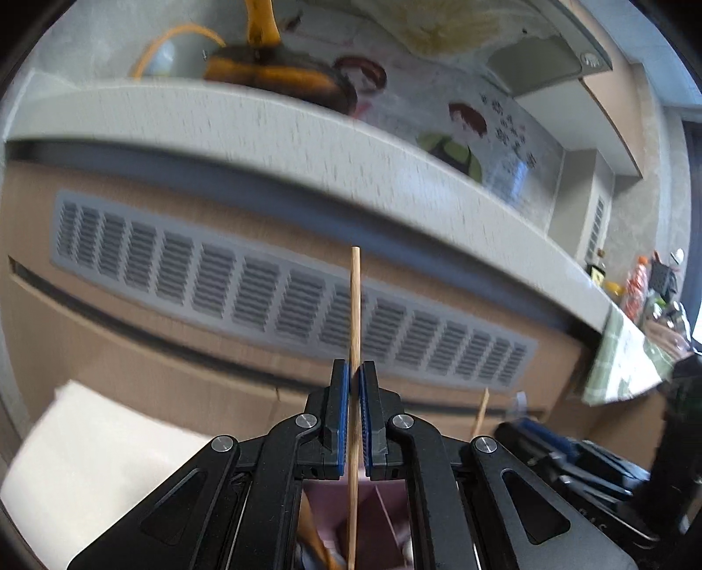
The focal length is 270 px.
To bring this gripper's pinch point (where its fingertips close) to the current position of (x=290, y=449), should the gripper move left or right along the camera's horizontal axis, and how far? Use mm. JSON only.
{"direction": "left", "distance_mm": 17}

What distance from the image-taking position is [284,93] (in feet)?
1.01

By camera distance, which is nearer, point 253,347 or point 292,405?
point 253,347

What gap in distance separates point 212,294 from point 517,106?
1.18 m

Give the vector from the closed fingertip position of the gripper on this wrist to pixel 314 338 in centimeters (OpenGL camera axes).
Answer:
(-3.2, -0.2, -9.5)

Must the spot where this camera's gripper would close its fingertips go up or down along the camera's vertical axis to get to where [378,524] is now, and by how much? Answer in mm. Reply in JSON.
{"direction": "down", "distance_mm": 136}

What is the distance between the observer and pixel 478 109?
27.78 inches

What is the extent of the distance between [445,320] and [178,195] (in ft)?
0.85

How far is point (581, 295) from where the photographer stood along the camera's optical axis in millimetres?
251

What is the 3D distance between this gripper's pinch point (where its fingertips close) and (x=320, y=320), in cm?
9.6

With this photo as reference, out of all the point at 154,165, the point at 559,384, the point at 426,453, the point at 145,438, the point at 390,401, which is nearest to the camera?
the point at 426,453

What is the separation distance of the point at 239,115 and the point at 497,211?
0.21 m

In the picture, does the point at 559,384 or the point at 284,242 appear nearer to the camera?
the point at 284,242

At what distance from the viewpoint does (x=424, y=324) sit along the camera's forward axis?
24.3cm

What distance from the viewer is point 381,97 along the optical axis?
658 millimetres

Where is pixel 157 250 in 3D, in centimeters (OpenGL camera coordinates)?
(-16.0, 3.8, -17.8)

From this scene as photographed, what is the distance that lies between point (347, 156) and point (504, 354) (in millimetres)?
272

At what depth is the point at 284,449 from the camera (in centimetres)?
6.5

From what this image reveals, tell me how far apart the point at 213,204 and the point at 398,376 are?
0.23m

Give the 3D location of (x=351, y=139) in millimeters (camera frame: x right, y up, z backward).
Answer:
(-1, 106, -161)

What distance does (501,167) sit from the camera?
78.6cm

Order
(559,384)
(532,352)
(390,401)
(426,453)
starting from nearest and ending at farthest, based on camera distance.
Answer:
(426,453) < (390,401) < (532,352) < (559,384)

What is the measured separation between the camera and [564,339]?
0.994 feet

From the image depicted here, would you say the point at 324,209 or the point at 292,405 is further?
the point at 292,405

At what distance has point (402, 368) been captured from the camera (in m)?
0.25

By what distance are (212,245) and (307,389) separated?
6.18 inches

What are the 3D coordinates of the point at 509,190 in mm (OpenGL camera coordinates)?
(578, 389, -818)
